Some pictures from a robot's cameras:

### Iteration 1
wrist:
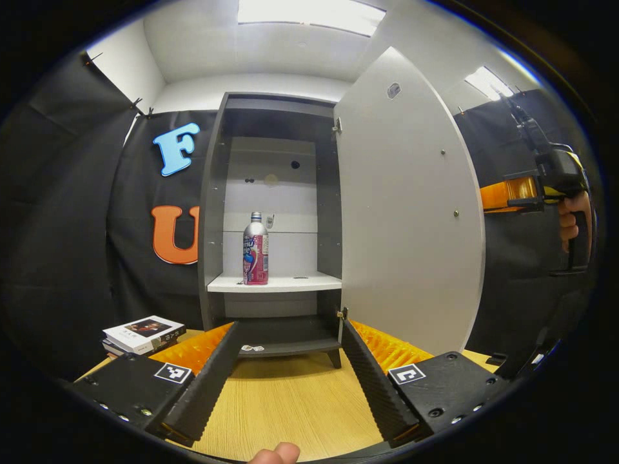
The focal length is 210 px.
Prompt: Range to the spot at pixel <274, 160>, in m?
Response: approx. 0.751 meters


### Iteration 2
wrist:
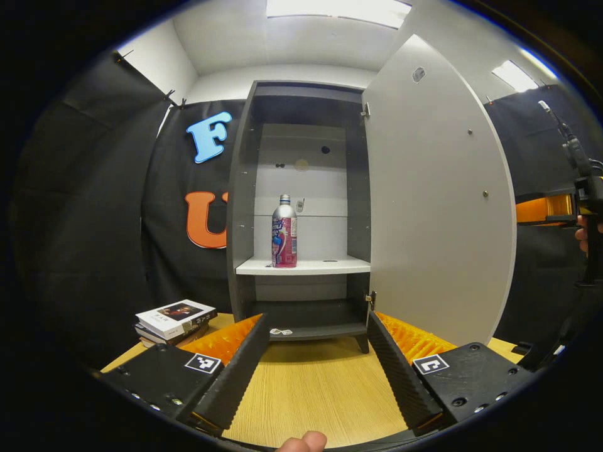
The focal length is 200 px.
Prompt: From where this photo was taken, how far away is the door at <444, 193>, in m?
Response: approx. 0.226 meters

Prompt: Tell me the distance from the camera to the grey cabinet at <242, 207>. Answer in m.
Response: approx. 0.510 meters

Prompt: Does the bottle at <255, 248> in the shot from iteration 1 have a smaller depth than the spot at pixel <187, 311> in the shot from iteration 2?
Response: yes

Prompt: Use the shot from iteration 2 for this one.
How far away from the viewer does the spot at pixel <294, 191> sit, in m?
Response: approx. 0.718 meters

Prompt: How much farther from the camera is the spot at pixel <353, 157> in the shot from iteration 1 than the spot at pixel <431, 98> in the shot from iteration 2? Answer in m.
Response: 0.251 meters

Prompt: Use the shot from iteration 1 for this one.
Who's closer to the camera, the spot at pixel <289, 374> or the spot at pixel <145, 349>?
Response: the spot at pixel <145, 349>

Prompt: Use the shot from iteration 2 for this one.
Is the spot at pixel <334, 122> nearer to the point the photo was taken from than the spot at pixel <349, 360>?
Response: no

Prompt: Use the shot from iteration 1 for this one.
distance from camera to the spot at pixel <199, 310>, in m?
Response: approx. 0.744 meters

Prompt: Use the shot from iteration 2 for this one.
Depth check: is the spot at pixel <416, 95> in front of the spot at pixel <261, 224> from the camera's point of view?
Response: yes

